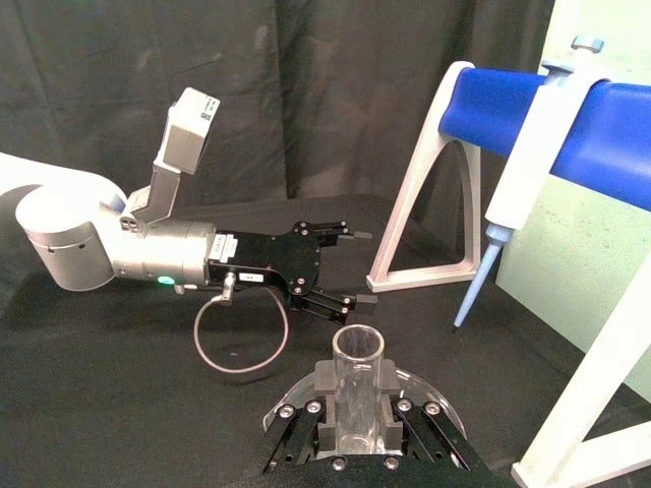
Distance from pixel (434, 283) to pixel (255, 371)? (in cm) I'd say 28 centimeters.
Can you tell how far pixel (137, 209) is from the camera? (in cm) Roughly 31 centimeters from the viewpoint.
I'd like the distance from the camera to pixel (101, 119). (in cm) Estimated at 65 centimeters.
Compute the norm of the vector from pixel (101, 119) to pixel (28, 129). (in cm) Around 11 centimeters.
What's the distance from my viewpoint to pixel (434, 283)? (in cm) It's 54 centimeters away.
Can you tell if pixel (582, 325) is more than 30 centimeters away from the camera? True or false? True.
